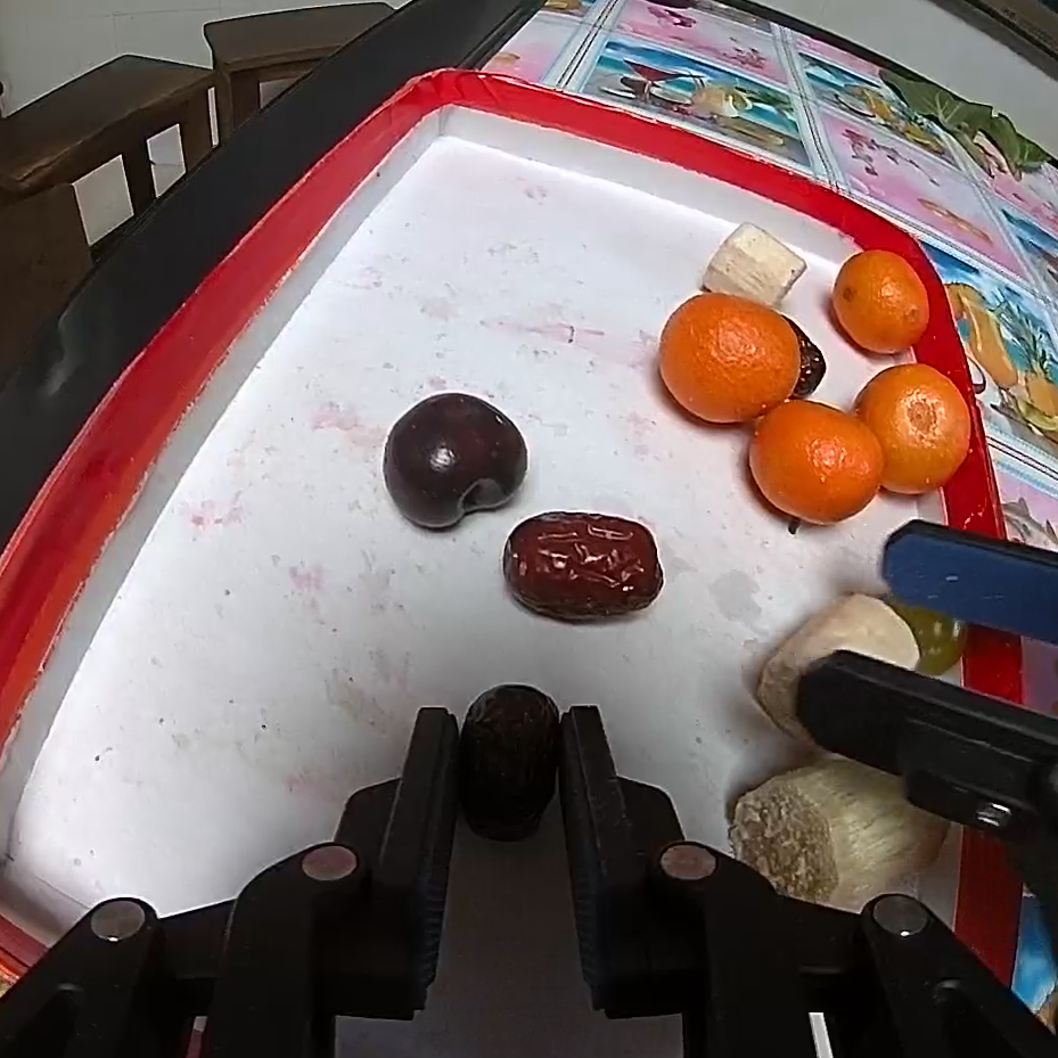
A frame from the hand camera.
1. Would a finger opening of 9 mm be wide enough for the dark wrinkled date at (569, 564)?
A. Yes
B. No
B
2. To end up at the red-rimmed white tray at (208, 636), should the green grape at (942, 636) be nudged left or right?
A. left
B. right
A
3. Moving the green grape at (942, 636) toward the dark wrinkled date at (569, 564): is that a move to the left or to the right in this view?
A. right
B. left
B
